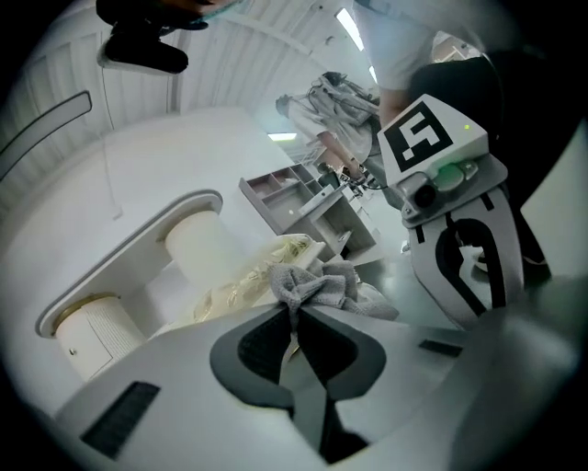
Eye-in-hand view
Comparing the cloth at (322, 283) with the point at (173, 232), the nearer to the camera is the cloth at (322, 283).
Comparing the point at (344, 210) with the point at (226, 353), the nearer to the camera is the point at (226, 353).
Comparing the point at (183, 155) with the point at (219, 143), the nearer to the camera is the point at (183, 155).
